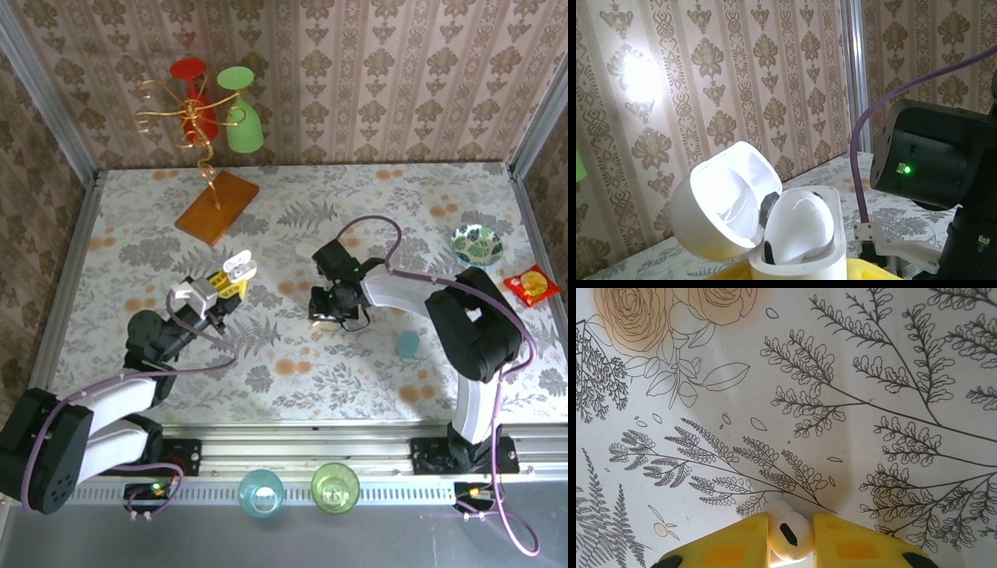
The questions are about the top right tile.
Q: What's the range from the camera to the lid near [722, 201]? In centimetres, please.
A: 7.2 centimetres
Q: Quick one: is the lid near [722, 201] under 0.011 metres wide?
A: no
